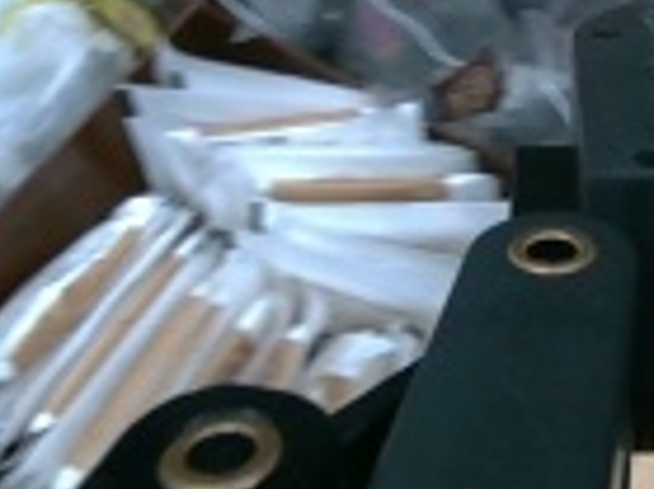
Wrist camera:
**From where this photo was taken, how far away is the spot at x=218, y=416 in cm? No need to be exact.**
around 7 cm

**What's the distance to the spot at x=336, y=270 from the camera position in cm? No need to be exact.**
around 25 cm

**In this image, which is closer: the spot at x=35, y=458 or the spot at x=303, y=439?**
the spot at x=303, y=439

